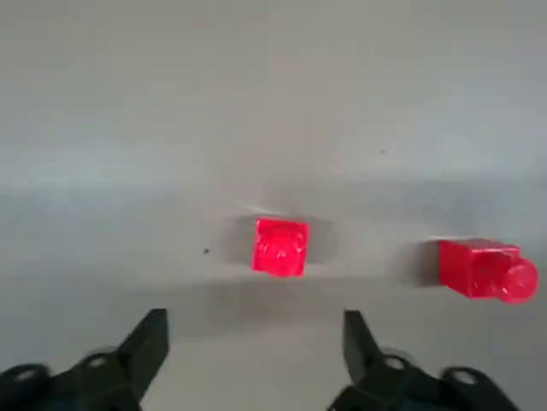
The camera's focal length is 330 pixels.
lens-to-spot at pixel x=215, y=279 distance (meters):
0.23
lens-to-end red block at pixel x=281, y=247 distance (meters):
0.20
lens-to-spot at pixel x=68, y=70 distance (meters):
0.23
lens-to-spot at pixel x=454, y=34 distance (meters):
0.22
lens-to-spot at pixel x=381, y=262 distance (meters):
0.23
lens-to-spot at pixel x=508, y=362 distance (meters):
0.24
